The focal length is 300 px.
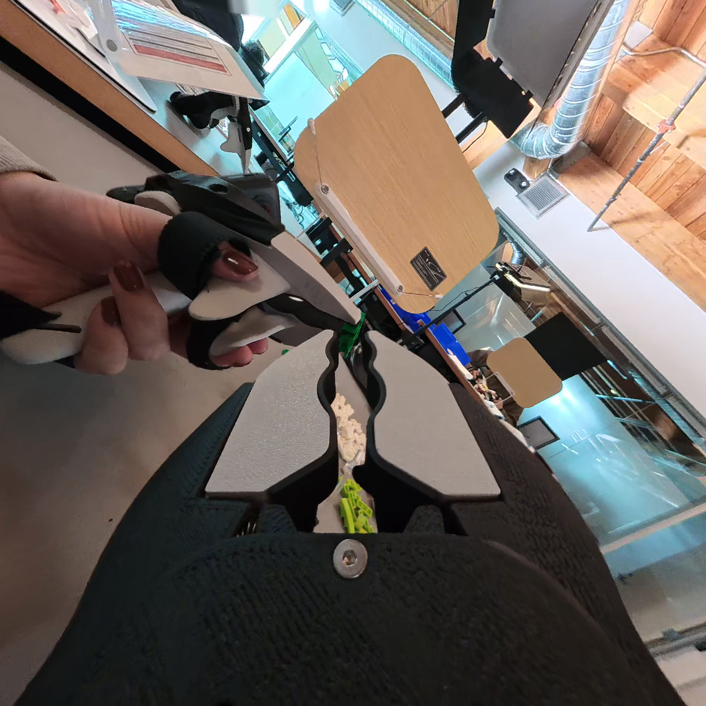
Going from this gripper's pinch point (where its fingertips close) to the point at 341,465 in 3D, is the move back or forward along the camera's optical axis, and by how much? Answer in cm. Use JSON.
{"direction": "forward", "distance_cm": 19.1}

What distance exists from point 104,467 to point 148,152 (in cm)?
44.5

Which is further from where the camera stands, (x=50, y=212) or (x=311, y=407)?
(x=50, y=212)

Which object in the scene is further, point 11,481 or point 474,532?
point 11,481

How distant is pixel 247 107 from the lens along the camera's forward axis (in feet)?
1.80

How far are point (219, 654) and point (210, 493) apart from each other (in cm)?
2.9

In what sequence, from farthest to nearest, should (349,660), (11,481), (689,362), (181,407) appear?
(689,362), (181,407), (11,481), (349,660)

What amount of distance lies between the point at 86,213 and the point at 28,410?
3.80 inches

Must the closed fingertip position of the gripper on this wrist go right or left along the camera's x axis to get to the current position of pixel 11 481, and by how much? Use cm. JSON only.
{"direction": "left", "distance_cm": 14.0}

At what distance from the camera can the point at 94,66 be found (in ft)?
1.06

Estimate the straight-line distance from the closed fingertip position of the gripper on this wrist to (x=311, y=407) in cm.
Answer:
6.4

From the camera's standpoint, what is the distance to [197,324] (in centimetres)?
15.6

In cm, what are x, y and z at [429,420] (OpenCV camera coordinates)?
(2.1, 1.9, 8.2)

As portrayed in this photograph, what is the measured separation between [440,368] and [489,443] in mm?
1758

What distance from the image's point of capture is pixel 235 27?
140.3 centimetres

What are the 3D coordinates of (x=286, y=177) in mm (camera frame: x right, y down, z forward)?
(-515, -1368, 2313)

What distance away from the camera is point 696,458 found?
2990 millimetres

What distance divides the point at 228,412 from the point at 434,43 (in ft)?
16.42

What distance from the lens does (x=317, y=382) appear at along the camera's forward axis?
0.10m

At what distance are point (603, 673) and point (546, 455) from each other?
416.4 cm

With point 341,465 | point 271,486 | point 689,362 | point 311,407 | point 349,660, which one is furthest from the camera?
point 689,362

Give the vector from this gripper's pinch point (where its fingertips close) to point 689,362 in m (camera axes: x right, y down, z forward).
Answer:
(3.364, 0.102, 2.815)

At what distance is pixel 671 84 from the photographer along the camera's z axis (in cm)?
213.6

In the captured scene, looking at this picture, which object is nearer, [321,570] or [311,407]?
[321,570]

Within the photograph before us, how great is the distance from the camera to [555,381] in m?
1.48

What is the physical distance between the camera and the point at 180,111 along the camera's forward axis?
0.50 metres

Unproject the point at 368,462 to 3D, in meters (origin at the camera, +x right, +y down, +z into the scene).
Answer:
(0.004, 0.028, 0.076)
